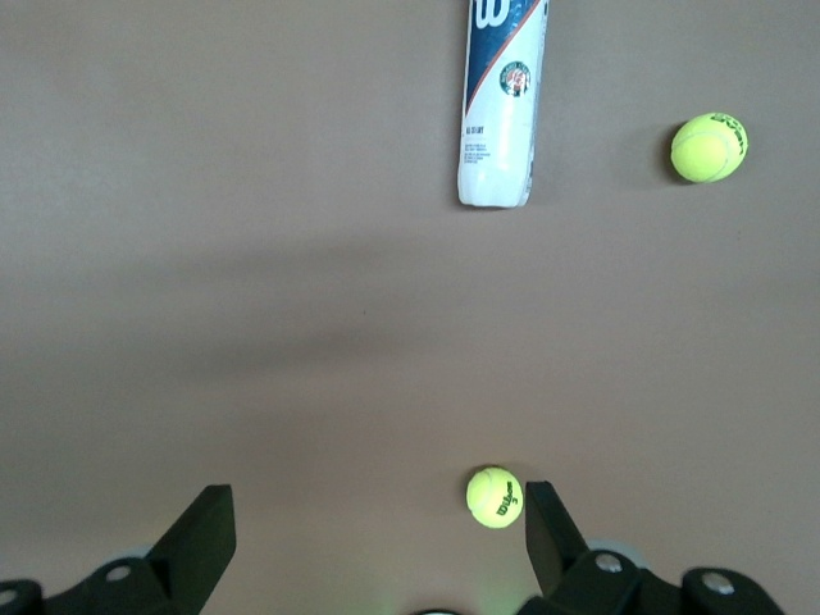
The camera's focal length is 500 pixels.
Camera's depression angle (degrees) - 75°
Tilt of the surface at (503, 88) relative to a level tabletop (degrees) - 8°
